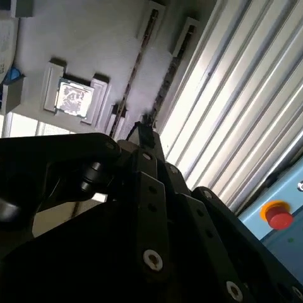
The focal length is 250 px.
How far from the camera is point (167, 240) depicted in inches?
2.81

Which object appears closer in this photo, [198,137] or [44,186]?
[44,186]

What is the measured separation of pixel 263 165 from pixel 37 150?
0.315 metres

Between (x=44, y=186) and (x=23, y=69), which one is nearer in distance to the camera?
(x=44, y=186)

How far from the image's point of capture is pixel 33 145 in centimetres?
8.5

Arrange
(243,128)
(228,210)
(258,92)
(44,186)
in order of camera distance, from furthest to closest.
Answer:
(243,128) > (258,92) > (228,210) > (44,186)

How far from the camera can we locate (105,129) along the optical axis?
0.288m

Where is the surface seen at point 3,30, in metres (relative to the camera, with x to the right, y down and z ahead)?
(-0.129, -0.106, 0.209)

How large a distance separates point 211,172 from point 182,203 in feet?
0.836

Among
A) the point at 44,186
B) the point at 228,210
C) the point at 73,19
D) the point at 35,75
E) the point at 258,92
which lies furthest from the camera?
the point at 258,92

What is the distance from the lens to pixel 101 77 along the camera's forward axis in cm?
26.4

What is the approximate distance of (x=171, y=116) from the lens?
0.978 feet

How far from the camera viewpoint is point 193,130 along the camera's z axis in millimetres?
309

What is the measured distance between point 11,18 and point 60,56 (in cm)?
5.3

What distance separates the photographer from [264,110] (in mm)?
298

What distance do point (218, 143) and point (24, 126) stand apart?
0.242 meters

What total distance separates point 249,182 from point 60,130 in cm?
26.1

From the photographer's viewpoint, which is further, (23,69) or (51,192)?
(23,69)

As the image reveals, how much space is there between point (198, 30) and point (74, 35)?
0.120 metres

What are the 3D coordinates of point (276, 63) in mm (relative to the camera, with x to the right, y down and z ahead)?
(133, -93, 272)

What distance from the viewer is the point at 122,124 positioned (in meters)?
0.288

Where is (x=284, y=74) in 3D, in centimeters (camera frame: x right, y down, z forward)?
(14.5, -8.4, 27.8)

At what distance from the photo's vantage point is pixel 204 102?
11.46 inches
